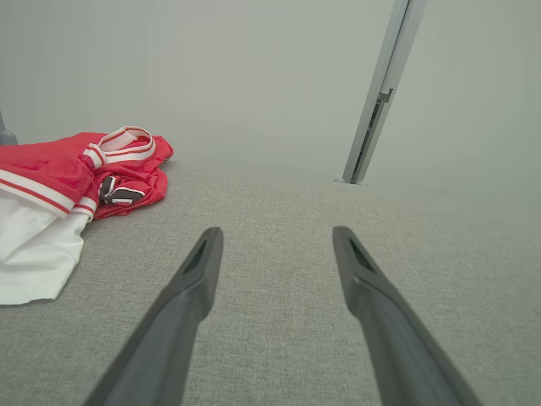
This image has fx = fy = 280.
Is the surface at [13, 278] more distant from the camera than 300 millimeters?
No
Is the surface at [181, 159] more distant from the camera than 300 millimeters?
Yes
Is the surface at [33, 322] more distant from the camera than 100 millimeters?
Yes
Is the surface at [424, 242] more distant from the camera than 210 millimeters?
Yes
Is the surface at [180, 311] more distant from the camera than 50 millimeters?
Yes
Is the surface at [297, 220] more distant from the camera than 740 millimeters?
No
